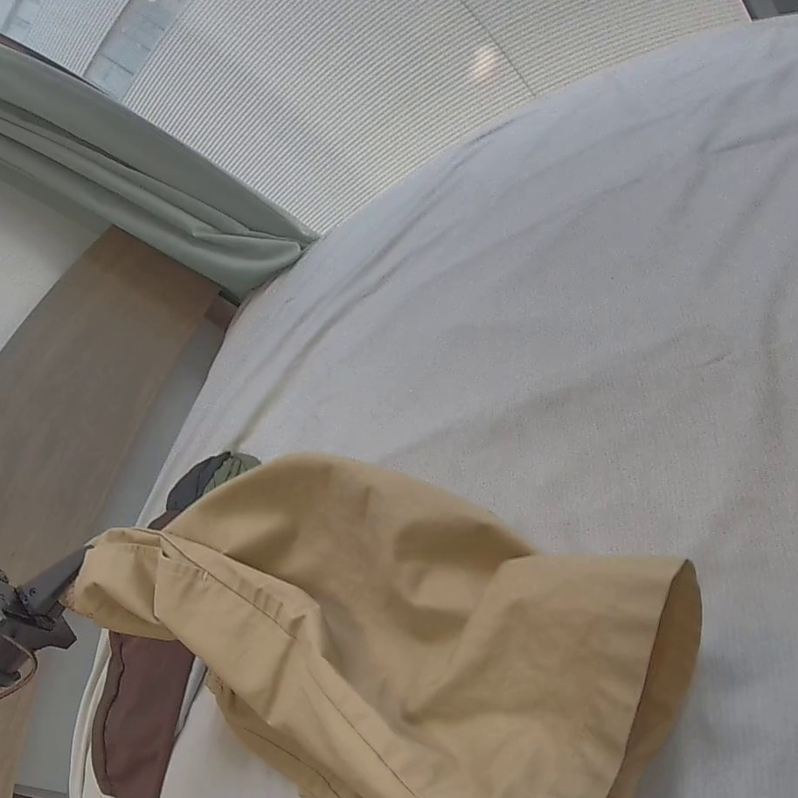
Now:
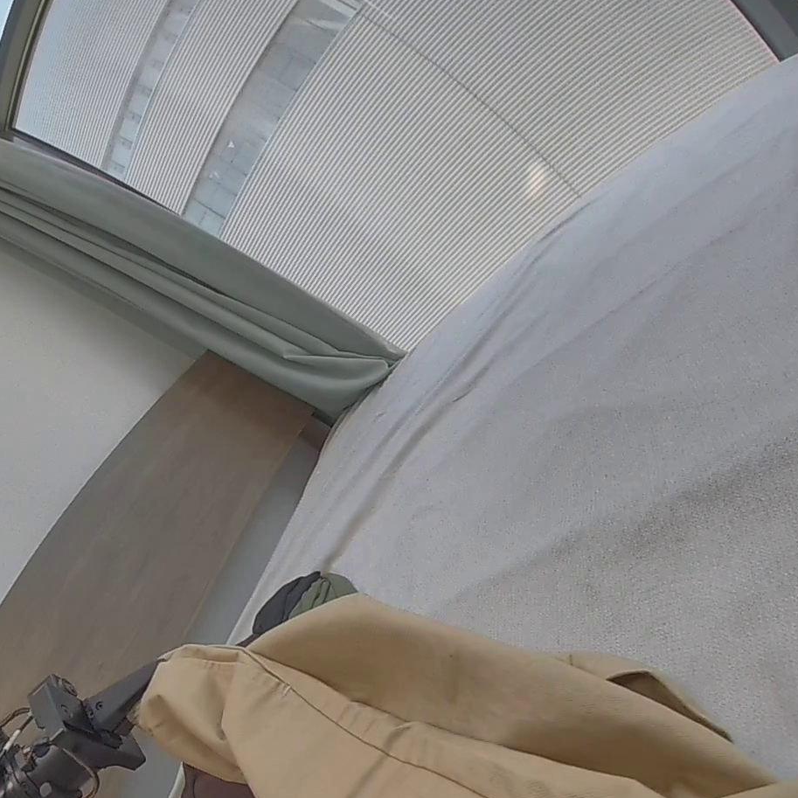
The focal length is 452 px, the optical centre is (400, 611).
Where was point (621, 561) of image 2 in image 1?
[478, 449]
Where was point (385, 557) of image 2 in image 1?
[290, 439]
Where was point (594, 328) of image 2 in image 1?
[494, 248]
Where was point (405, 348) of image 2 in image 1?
[319, 231]
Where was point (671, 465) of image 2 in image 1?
[525, 378]
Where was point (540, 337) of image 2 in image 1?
[447, 247]
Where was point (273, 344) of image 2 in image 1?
[183, 221]
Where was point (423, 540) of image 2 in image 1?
[326, 424]
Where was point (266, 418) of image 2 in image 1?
[171, 296]
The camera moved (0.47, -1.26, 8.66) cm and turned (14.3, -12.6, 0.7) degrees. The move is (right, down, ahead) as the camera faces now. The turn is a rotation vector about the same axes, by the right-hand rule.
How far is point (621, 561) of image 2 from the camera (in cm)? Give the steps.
Same point in image 1: (478, 449)
Lens distortion: too large to triangulate
Estimated depth ≈ 24.0 cm
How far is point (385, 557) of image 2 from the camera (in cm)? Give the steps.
Same point in image 1: (290, 439)
Lens distortion: too large to triangulate
Estimated depth ≈ 52.5 cm
